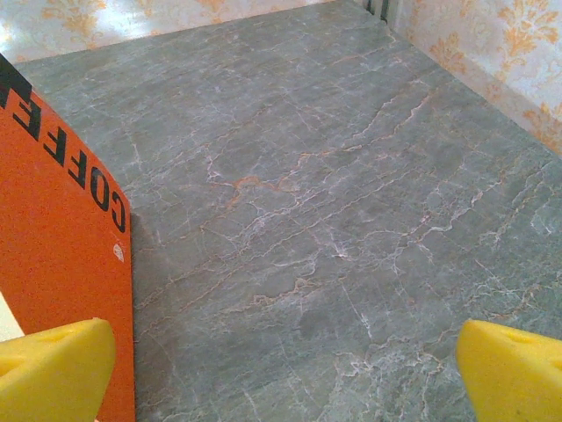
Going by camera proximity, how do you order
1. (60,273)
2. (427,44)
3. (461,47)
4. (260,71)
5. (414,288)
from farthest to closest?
(427,44) → (461,47) → (260,71) → (414,288) → (60,273)

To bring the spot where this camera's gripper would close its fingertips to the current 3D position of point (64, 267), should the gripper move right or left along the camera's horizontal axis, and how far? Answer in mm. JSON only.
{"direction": "left", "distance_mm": 79}

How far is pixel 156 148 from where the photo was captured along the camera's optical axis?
0.256m

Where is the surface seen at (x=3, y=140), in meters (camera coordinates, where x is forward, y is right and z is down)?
(0.113, -0.093, -0.023)

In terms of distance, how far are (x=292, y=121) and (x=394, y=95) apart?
0.298 ft

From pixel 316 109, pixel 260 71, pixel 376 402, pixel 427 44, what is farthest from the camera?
pixel 427 44

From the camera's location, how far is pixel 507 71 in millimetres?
313

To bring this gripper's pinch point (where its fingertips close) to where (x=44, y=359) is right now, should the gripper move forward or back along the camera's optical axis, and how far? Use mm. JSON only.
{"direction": "back", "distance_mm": 24}

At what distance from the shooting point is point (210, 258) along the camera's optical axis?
19.2cm

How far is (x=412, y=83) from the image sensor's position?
29.5cm

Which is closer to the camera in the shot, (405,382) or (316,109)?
(405,382)

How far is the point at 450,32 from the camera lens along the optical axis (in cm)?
36.2

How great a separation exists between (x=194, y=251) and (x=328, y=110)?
15.7 centimetres

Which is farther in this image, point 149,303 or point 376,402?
point 149,303

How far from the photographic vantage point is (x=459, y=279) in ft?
0.578

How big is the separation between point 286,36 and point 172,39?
0.126 m

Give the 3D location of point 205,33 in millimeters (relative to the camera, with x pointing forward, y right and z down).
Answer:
(378, -88, -193)

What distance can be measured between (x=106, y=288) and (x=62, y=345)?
8.0 centimetres

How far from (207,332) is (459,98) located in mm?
259

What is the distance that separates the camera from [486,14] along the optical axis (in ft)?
1.040

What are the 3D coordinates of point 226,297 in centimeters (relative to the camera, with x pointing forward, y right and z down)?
(17.6, -3.0, 4.6)

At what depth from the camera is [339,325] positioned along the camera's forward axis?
0.538 feet

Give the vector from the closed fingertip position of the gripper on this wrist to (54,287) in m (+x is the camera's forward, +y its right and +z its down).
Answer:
(0.019, -0.076, -0.009)

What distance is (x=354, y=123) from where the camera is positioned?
263mm

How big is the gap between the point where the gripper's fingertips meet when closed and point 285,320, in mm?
76

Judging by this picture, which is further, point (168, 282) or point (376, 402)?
point (168, 282)

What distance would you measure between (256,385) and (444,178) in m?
0.168
